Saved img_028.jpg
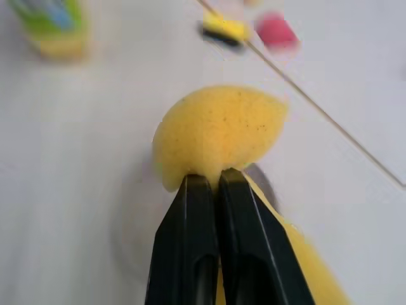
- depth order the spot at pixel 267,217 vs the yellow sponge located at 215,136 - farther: the yellow sponge located at 215,136
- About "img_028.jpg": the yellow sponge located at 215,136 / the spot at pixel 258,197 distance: 0.028 meters
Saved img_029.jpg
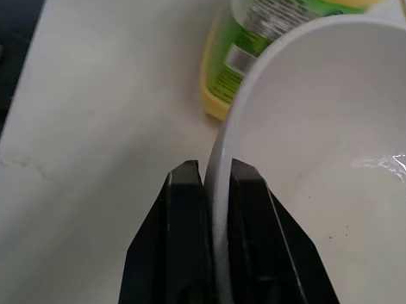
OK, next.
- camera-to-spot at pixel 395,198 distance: 0.147 meters
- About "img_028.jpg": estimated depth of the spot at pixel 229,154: 0.093 meters
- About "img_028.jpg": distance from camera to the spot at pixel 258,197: 0.073 meters
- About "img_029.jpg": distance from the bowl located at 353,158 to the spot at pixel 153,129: 0.146 meters
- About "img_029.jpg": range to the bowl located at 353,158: 0.148 meters
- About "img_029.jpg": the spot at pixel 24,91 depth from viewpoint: 0.237 meters
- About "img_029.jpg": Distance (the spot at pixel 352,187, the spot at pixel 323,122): 0.030 meters
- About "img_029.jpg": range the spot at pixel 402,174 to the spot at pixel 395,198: 0.012 meters
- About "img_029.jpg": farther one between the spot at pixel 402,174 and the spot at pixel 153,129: the spot at pixel 153,129
